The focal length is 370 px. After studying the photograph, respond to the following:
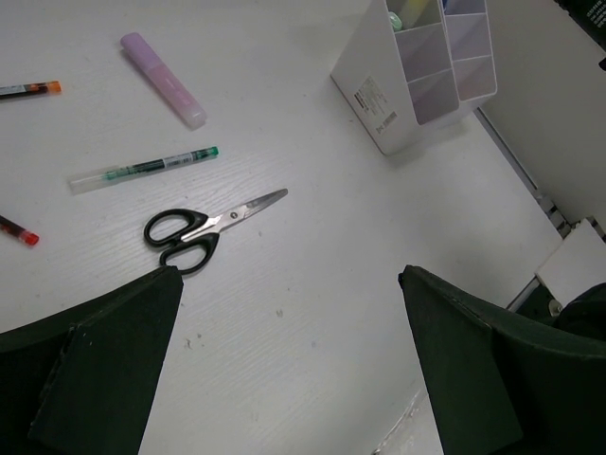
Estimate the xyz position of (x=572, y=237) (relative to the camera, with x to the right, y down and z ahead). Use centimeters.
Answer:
(42.9, 0.7, 58.9)

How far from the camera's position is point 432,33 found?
1.489 ft

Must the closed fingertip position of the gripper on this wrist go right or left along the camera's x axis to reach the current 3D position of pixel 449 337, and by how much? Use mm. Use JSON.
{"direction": "right", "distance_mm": 46}

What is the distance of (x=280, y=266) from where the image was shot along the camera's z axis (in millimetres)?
383

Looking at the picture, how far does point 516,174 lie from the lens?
59.6 cm

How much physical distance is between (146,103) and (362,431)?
0.397 m

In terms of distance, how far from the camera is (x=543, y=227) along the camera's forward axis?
57.8cm

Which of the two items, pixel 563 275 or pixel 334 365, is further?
pixel 563 275

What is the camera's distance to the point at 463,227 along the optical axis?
0.506 metres

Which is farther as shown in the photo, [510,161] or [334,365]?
[510,161]

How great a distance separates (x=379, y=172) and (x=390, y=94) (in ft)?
0.314

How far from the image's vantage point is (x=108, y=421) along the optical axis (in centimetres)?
9.6

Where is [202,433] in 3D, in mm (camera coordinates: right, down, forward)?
(-86, 166, 305)

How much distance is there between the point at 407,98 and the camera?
42.4 cm

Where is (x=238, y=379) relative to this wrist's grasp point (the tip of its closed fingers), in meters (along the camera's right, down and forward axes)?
(-0.055, 0.115, 0.180)

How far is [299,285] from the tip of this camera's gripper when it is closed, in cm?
23.8

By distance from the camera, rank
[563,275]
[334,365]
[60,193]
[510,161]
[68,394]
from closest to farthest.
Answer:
[68,394], [60,193], [334,365], [563,275], [510,161]

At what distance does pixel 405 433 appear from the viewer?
37.1 centimetres

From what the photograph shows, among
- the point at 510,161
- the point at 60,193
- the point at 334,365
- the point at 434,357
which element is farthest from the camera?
the point at 510,161

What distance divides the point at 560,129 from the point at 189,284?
0.622 metres

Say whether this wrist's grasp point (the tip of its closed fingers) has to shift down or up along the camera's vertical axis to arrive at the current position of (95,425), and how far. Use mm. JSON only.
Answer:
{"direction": "down", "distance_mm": 31}

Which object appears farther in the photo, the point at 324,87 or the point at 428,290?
the point at 324,87

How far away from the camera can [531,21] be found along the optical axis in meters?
0.575

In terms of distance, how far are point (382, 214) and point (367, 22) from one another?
0.735ft

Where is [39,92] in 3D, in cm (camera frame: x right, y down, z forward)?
(-25.1, -13.2, 34.5)

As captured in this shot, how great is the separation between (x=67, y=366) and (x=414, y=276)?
109mm

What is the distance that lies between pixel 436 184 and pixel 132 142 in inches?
15.16
